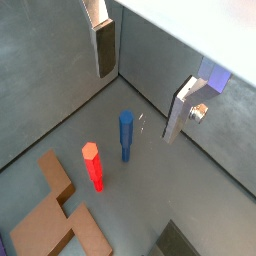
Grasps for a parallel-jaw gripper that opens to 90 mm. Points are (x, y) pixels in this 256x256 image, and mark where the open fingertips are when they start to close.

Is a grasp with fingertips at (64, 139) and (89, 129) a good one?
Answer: No

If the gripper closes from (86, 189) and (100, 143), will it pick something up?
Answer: Yes

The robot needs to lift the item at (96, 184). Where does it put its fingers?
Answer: [[79, 171], [106, 158]]

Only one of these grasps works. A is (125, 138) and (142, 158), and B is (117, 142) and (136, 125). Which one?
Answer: B

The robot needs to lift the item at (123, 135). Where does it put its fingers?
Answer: [[113, 132], [138, 132]]

